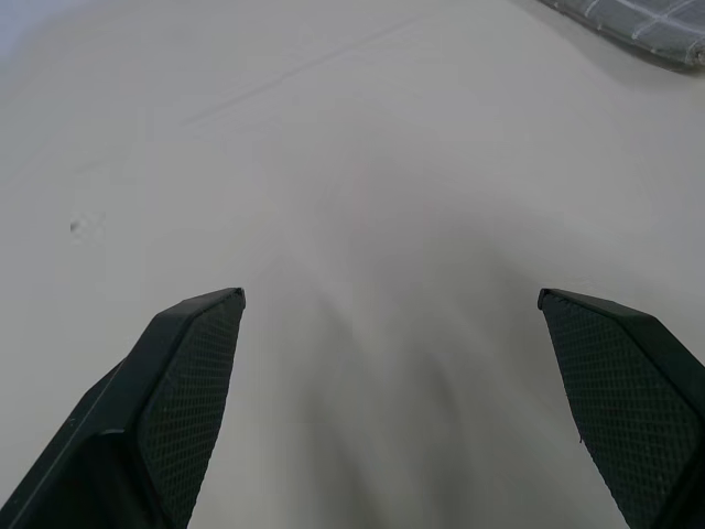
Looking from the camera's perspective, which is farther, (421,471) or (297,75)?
(297,75)

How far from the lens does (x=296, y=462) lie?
0.122 metres

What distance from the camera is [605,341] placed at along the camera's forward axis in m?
0.077

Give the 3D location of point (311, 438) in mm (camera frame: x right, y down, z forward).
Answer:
(-12, 50, 126)

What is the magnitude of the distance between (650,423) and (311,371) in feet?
0.308

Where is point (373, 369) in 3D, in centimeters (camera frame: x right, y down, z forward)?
(0.7, 3.2, 13.4)

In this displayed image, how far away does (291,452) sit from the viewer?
0.124 metres

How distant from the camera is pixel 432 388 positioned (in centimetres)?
12.5

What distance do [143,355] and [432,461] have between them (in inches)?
3.17

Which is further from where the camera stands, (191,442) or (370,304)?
(370,304)

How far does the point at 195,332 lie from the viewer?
7.4 centimetres

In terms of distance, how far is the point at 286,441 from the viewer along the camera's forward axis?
12.6 centimetres

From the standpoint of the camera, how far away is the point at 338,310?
0.491ft

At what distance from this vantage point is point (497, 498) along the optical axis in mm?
100

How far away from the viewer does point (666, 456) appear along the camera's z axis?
61mm

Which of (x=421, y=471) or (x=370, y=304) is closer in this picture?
(x=421, y=471)

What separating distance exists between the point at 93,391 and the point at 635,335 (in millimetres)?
85

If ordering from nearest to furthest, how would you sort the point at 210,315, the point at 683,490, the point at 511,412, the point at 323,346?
the point at 683,490 < the point at 210,315 < the point at 511,412 < the point at 323,346

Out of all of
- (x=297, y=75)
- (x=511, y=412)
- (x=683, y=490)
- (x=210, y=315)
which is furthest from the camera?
(x=297, y=75)

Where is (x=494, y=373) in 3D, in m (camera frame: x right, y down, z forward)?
(0.039, 0.029, 0.119)

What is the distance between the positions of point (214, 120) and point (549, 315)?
0.752 feet

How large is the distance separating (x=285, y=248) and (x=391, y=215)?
4.4cm

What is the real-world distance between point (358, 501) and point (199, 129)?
0.224 m
